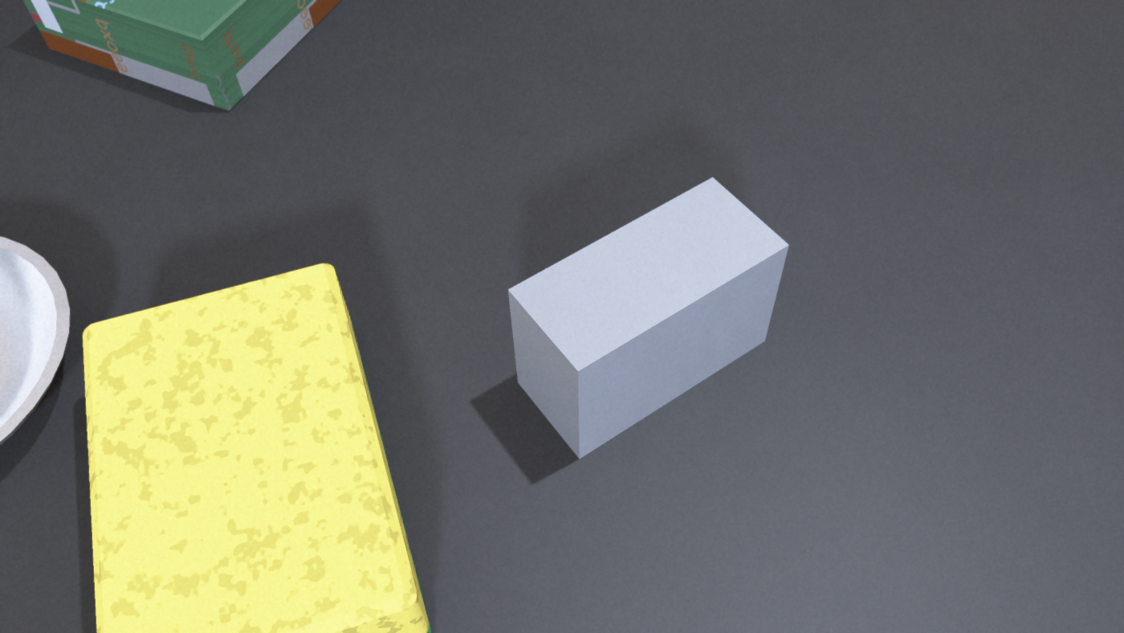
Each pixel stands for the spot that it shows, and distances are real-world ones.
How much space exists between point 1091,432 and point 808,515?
0.231 feet

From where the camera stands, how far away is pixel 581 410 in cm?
20.5

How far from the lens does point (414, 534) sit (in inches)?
8.29

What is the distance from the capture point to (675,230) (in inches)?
8.40

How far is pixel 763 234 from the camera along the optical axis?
212 mm

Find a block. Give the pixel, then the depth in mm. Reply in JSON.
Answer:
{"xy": [645, 313], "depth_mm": 200}

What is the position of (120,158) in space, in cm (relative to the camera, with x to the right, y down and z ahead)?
(-12.9, -4.6, 28.3)

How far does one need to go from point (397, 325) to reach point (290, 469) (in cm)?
6.2

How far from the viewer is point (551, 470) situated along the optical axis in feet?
0.72

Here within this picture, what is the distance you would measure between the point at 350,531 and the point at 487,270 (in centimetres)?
9.2

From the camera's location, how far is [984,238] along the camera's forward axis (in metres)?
0.26

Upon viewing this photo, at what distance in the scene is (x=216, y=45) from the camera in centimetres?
27.9

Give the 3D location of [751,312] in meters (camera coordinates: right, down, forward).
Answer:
(0.043, -0.001, 0.223)

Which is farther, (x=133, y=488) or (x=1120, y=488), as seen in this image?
(x=1120, y=488)

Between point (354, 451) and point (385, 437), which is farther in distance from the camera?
point (385, 437)

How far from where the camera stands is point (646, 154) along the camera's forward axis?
0.916ft

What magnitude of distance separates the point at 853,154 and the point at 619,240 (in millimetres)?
101
